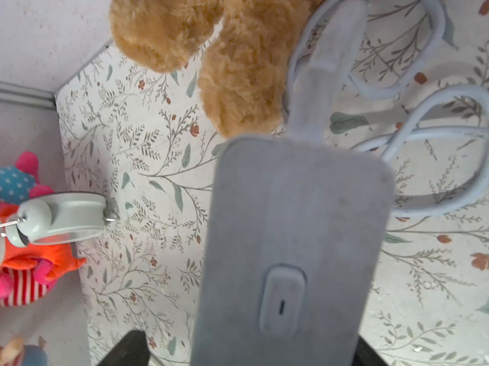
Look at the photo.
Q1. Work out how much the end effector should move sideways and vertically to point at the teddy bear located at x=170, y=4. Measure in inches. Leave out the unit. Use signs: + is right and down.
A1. [-2.3, -4.7]

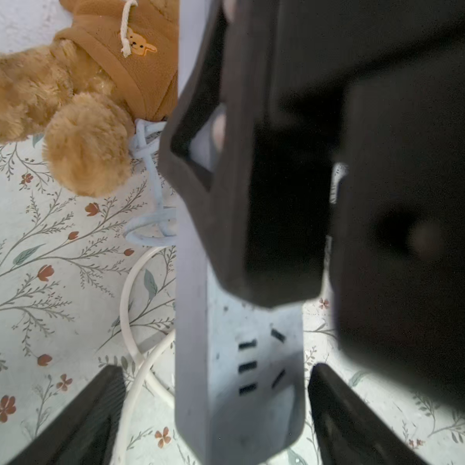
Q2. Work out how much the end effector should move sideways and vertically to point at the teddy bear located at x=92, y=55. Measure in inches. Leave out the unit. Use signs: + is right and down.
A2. [-4.9, -4.6]

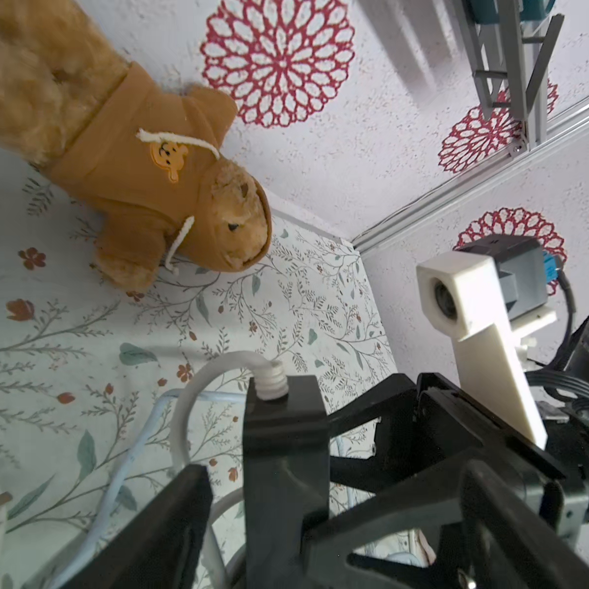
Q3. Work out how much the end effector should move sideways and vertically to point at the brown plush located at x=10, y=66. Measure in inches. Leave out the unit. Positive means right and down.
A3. [-7.6, -4.4]

